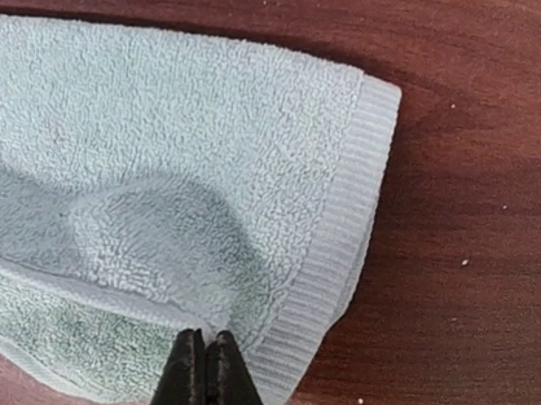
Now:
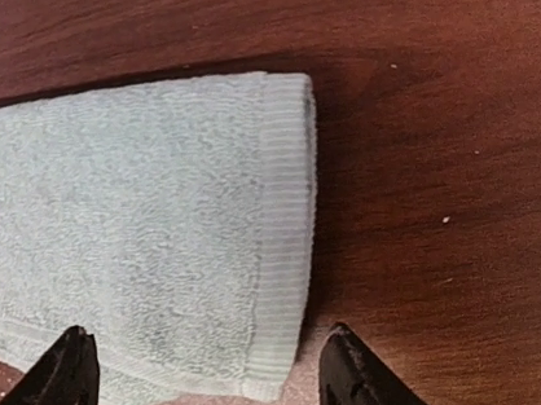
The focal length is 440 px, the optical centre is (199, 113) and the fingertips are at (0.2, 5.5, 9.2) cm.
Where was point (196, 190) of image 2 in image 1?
[253, 161]
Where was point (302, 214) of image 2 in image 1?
[364, 223]
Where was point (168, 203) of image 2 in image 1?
[217, 172]
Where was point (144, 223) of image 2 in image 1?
[179, 188]
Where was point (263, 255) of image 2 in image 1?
[312, 250]
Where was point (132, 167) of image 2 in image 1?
[184, 124]
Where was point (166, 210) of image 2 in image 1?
[212, 179]
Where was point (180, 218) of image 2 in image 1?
[227, 190]
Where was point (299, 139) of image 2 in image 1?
[382, 147]
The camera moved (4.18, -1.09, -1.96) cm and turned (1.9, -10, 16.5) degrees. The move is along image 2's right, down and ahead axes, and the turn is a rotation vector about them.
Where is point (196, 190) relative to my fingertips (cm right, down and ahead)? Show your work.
In image 1: (253, 161)
Lens distortion: small
Without the rotation = (253, 161) rotated by (-1.9, 10, -16.5) degrees = (347, 148)
Parallax in x = 347 - 196 = 151 px
Pixels from centre = 347 - 199 = 148 px
Depth = (focal length * move right - pixels from centre * move ahead) / parallax = (440 * 4.18 - 148 * (-1.96)) / 151 = (1839.2 - (-290.08)) / 151 = 2129.28 / 151 = 14.1 cm
Right of the camera = (x - centre x) * depth / focal length = (196 - 199) * 14.1 / 440 = -0.1 cm
Down from the camera = (y - centre y) * depth / focal length = (190 - 113) * 14.1 / 440 = 2.5 cm
From the fingertips = (right, down, depth) - fingertips = (-0.1, 2.5, 14.1) - (0.2, 5.5, 9.2) = (-0.3, -3.0, 4.9) cm
Would the fingertips close on that exact spot? no
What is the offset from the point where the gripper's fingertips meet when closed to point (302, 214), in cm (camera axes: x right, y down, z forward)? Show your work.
In image 1: (364, 223)
Lens distortion: large, but it has little effect on this depth
Without the rotation = (364, 223) rotated by (-1.9, 10, -16.5) degrees = (490, 181)
Parallax in x = 490 - 302 = 188 px
Pixels from centre = 490 - 199 = 291 px
Depth = (focal length * move right - pixels from centre * move ahead) / parallax = (440 * 4.18 - 291 * (-1.96)) / 188 = (1839.2 - (-570.36)) / 188 = 2409.56 / 188 = 12.8 cm
Right of the camera = (x - centre x) * depth / focal length = (302 - 199) * 12.8 / 440 = 3.0 cm
Down from the camera = (y - centre y) * depth / focal length = (214 - 113) * 12.8 / 440 = 2.9 cm
From the fingertips = (right, down, depth) - fingertips = (3.0, 2.9, 12.8) - (0.2, 5.5, 9.2) = (2.8, -2.6, 3.6) cm
Would the fingertips close on that exact spot? no
